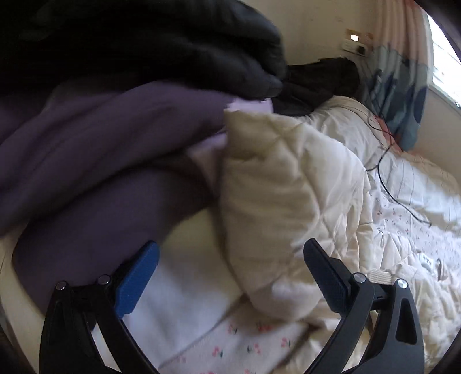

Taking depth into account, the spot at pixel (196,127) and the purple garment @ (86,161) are 2.9in apart.
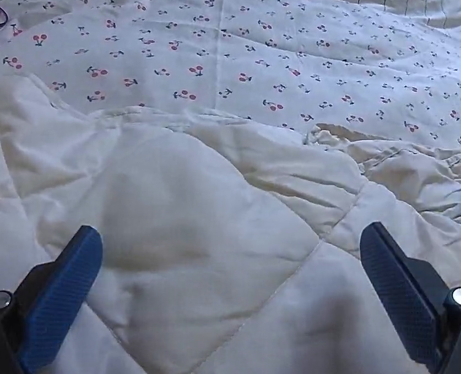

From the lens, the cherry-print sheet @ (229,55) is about 13.1in away.
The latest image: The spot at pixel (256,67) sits 13.0in from the camera.
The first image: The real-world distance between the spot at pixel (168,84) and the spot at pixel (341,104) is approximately 26.7in.
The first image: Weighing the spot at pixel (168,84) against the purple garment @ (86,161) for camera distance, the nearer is the purple garment @ (86,161).
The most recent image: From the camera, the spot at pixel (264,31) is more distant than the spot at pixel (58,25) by 3.6in.
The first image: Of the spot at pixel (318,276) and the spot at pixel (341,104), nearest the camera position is the spot at pixel (318,276).
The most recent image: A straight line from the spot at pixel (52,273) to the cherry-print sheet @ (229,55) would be 11.7in long.
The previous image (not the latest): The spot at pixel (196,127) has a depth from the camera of 4.5in.
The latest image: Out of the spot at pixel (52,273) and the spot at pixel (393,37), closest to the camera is the spot at pixel (52,273).
